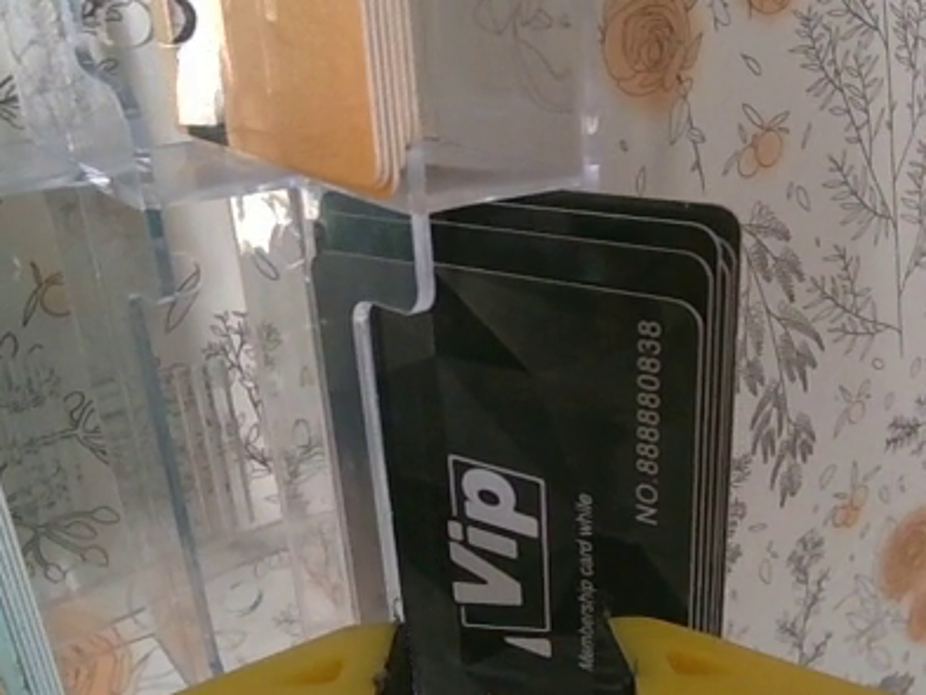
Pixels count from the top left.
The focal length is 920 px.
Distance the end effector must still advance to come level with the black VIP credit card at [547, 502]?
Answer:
2.5 cm along the approach axis.
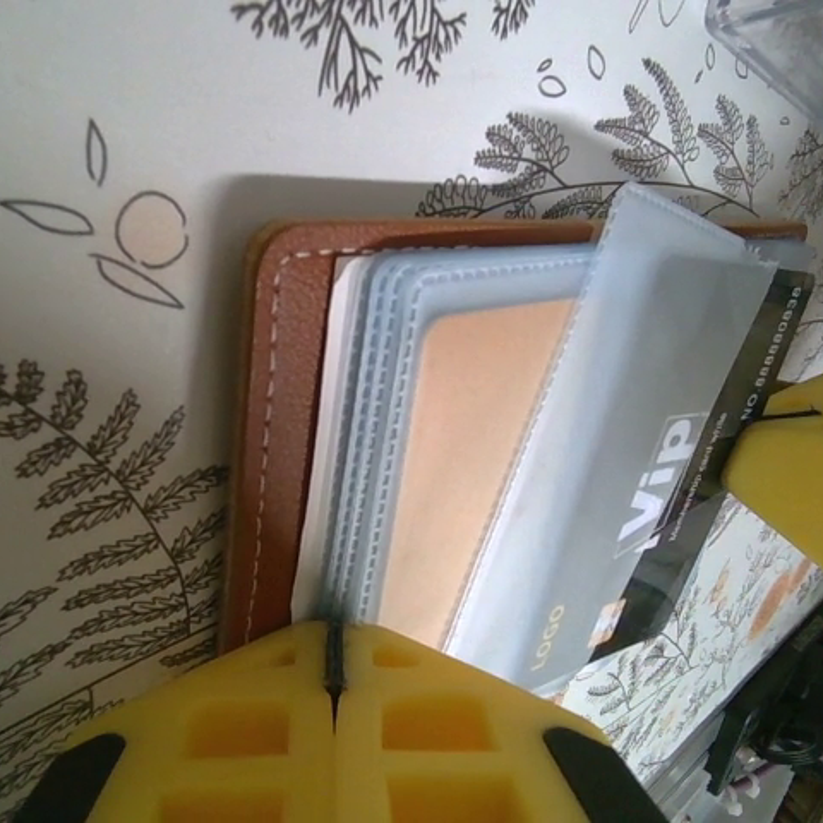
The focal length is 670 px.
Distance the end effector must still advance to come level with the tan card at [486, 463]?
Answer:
1.3 cm along the approach axis.
